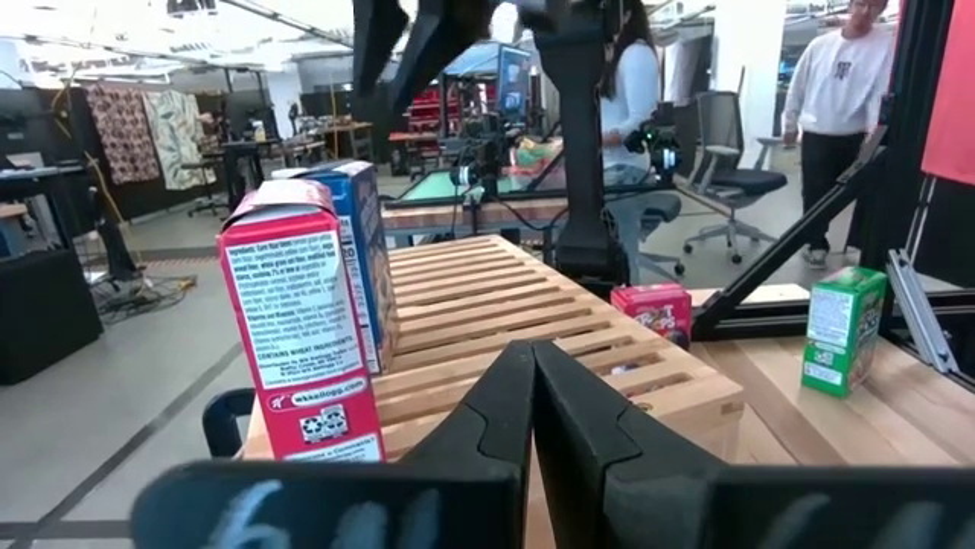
What is the length of the green cereal box at its widest or tallest, whichever is longer (centimeters)?
Answer:
13.5
What's the green cereal box's width (centimeters)?
Answer:
7.5
Give me the depth of the green cereal box. Measure in centimeters.
Answer:
48.2
